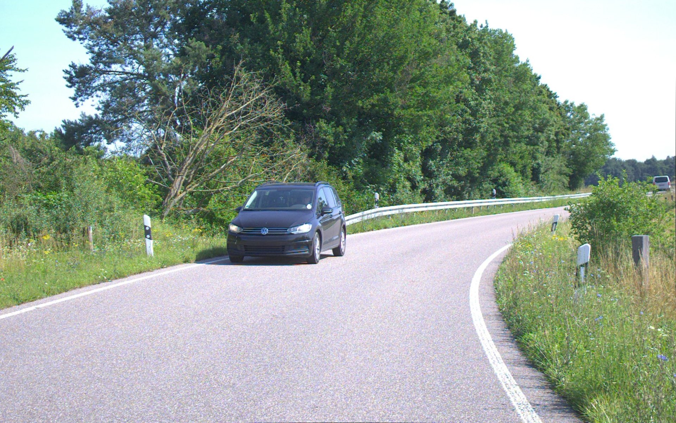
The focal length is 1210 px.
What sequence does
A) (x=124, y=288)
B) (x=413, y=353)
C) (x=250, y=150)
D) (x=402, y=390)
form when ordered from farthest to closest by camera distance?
1. (x=250, y=150)
2. (x=124, y=288)
3. (x=413, y=353)
4. (x=402, y=390)

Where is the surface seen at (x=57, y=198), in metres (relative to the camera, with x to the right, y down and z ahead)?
(-7.46, -0.22, 32.37)

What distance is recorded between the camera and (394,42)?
157ft

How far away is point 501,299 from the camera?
16694 millimetres

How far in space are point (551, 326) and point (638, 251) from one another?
301 inches

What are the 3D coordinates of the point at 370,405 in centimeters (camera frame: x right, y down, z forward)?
(24, 135, 828)

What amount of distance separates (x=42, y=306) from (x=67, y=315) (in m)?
0.94

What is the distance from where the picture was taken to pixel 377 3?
51241 mm

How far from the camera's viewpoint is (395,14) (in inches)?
1869

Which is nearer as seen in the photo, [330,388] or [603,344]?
[603,344]

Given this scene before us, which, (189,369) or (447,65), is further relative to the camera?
(447,65)

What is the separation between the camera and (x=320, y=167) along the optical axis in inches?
1812

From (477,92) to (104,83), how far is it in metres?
20.0

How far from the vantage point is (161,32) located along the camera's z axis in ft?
162

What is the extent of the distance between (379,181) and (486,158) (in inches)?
795

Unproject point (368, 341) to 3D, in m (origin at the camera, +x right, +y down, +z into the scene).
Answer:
(0.32, 1.31, 11.89)

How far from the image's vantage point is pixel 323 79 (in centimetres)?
4964

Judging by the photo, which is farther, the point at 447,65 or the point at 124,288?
the point at 447,65

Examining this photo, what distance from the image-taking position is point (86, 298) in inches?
642

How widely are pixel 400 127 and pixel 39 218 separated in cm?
2862

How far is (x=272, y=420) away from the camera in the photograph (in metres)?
7.77

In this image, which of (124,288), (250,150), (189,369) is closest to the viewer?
(189,369)

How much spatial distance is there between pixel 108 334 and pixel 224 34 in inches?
1544
